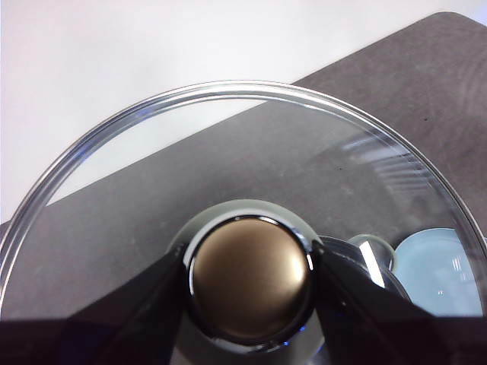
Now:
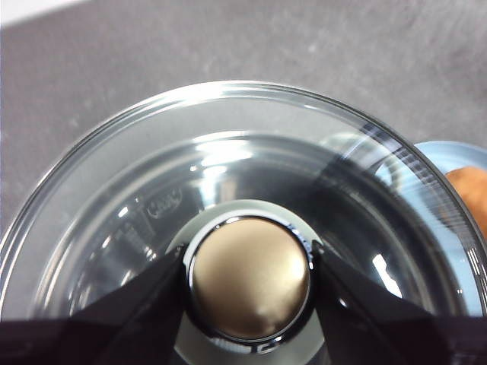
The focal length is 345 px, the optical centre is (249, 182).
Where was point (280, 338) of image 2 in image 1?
moved
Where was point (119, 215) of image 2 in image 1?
hidden
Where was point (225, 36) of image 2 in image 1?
[293, 151]
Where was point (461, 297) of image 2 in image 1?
hidden
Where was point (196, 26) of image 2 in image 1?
[273, 145]
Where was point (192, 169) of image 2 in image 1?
hidden
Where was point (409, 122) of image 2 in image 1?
[424, 210]
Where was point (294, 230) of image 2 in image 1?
moved
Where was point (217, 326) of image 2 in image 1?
moved
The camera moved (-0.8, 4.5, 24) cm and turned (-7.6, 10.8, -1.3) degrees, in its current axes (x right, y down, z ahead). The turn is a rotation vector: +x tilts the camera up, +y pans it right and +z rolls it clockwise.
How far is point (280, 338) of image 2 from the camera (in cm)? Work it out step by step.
In image 1: it moved, so can't triangulate
Depth by eye ≈ 10.0 cm
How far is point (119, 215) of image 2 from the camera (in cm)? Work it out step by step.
In image 1: hidden, so can't triangulate
Depth by eye ≈ 16.7 cm
